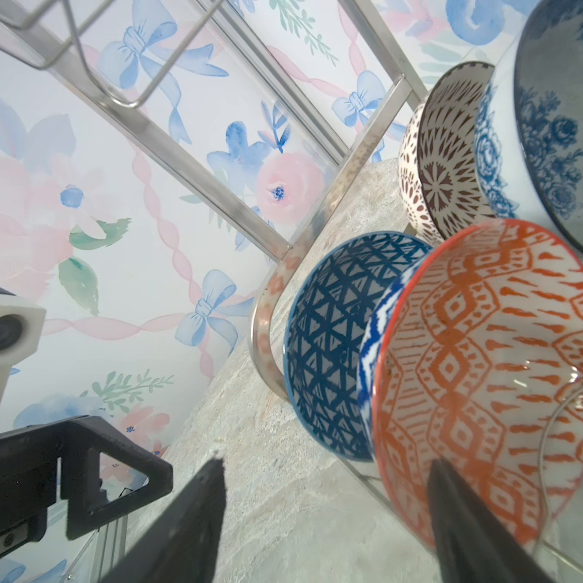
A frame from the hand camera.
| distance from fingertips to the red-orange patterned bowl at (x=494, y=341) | 11 cm |
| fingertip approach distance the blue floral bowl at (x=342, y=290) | 9 cm |
